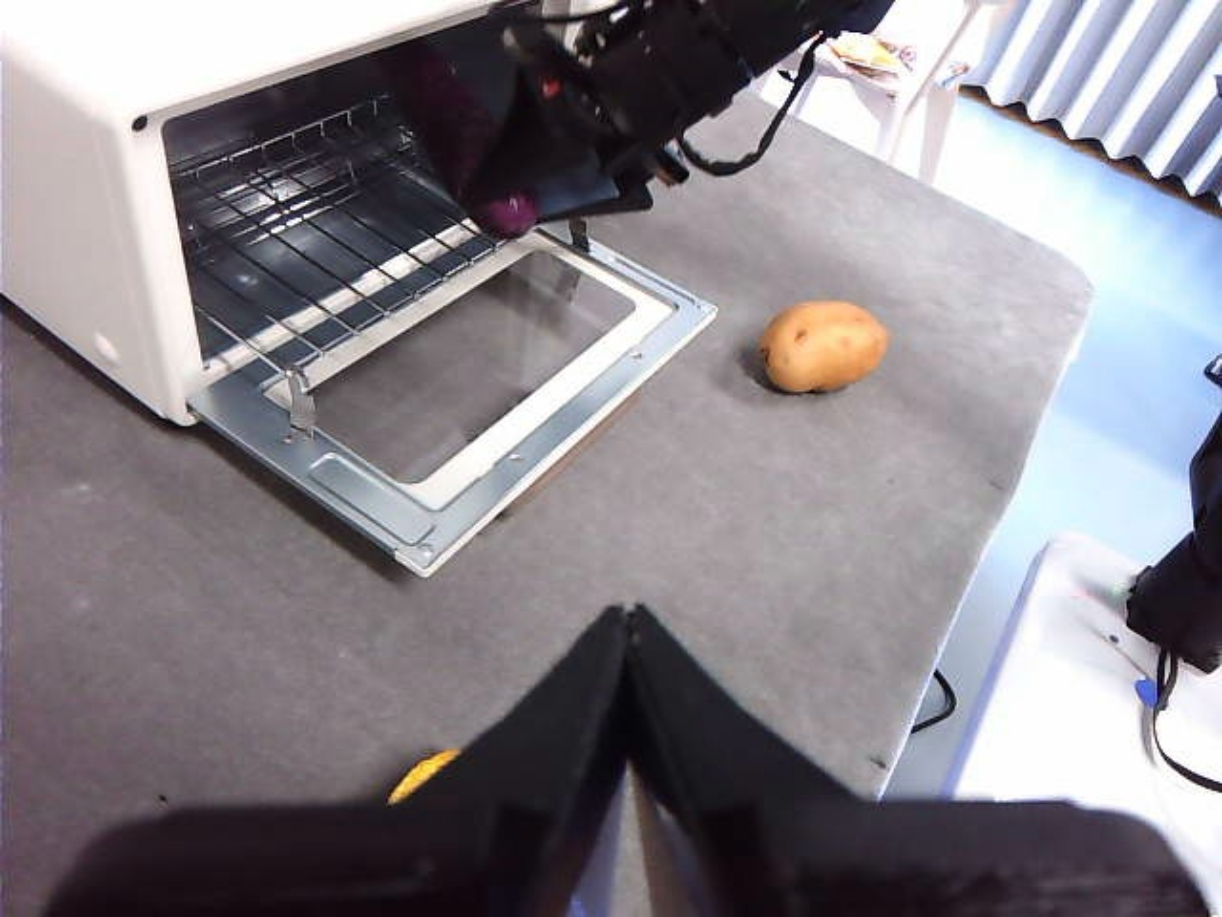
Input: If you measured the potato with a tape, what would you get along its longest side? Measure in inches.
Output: approximately 3.6 inches
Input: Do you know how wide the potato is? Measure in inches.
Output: approximately 2.4 inches
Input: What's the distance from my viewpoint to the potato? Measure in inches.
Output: approximately 22.9 inches
